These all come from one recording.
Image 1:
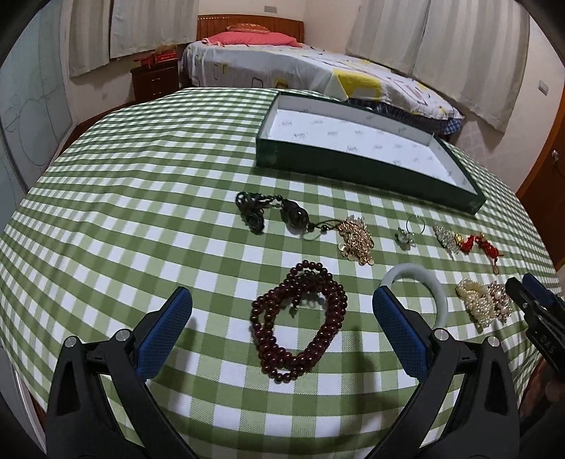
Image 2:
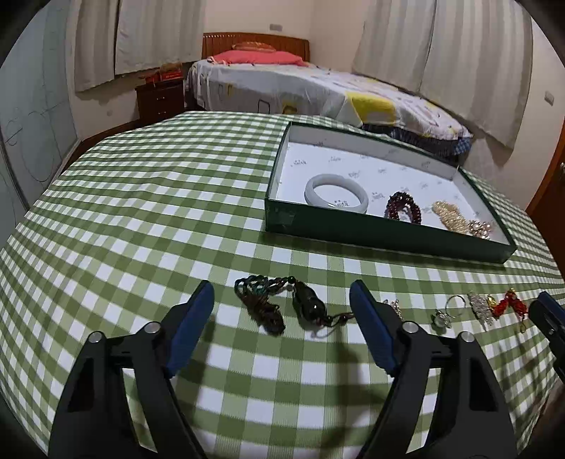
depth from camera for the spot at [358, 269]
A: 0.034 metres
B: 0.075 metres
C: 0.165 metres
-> C: 0.165 metres
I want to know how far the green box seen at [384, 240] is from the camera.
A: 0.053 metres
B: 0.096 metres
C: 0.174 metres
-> C: 0.174 metres
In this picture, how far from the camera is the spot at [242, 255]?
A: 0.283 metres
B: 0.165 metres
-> B: 0.165 metres
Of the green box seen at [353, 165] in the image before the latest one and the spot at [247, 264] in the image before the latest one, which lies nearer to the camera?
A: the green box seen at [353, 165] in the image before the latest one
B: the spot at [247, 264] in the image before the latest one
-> B: the spot at [247, 264] in the image before the latest one
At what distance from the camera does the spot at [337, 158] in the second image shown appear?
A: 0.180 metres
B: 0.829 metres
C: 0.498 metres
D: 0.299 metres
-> D: 0.299 metres
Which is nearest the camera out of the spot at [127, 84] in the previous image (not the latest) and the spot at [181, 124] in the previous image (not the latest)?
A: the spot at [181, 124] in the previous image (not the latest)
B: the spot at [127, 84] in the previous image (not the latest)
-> A: the spot at [181, 124] in the previous image (not the latest)
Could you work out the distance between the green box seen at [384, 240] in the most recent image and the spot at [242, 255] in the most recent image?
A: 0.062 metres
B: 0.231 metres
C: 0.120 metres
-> C: 0.120 metres
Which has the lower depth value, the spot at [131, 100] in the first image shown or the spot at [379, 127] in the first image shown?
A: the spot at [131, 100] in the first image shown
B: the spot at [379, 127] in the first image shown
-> B: the spot at [379, 127] in the first image shown
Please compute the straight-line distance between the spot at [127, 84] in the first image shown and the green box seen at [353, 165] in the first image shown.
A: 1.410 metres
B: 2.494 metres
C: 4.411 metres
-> B: 2.494 metres
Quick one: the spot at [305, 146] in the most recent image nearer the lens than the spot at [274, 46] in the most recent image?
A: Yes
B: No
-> A: Yes
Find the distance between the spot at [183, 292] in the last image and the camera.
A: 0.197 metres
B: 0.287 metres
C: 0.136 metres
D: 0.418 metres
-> C: 0.136 metres
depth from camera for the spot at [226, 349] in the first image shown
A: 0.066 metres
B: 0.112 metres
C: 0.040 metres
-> B: 0.112 metres
